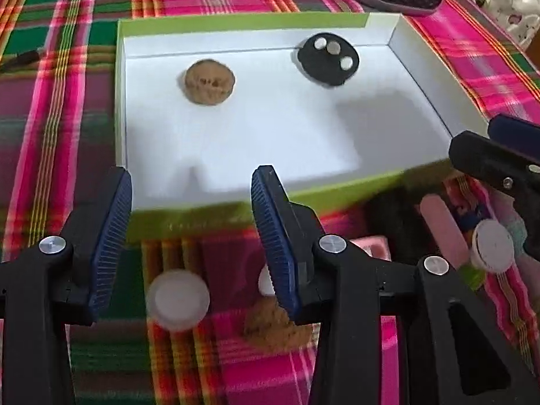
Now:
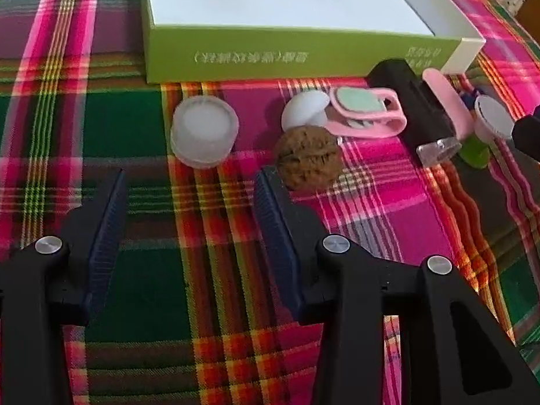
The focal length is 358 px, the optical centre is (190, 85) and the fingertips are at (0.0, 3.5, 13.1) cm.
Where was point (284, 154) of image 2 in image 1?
[251, 330]
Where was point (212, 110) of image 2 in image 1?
[186, 287]
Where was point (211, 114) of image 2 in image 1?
[184, 292]
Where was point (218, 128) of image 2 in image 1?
[190, 306]
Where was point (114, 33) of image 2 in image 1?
[96, 176]
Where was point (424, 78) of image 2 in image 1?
[420, 210]
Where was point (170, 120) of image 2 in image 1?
[147, 286]
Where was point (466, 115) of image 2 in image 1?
[461, 246]
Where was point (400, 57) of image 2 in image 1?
[396, 186]
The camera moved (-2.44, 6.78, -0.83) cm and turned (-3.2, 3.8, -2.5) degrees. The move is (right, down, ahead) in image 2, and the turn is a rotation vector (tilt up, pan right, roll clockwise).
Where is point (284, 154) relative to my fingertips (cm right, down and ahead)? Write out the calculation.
In image 1: (251, 330)
Lens distortion: too large to triangulate
Estimated depth ≈ 13.7 cm
Right of the camera = (x - centre x) × depth / focal length = (284 - 190) × 13.7 / 358 = 3.6 cm
Down from the camera = (y - centre y) × depth / focal length = (154 - 85) × 13.7 / 358 = 2.6 cm
Offset = (right, down, depth) - fingertips = (3.6, 2.6, 13.7) - (0.0, 3.5, 13.1) = (3.6, -0.9, 0.6) cm
If I closed now, would that point be between the fingertips? maybe
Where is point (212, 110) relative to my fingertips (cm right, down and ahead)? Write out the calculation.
In image 1: (186, 287)
Lens distortion: too large to triangulate
Estimated depth ≈ 14.9 cm
Right of the camera = (x - centre x) × depth / focal length = (212 - 190) × 14.9 / 358 = 0.9 cm
Down from the camera = (y - centre y) × depth / focal length = (110 - 85) × 14.9 / 358 = 1.0 cm
Offset = (right, down, depth) - fingertips = (0.9, 1.0, 14.9) - (0.0, 3.5, 13.1) = (0.9, -2.5, 1.8) cm
If I closed now, would that point be between the fingertips? no
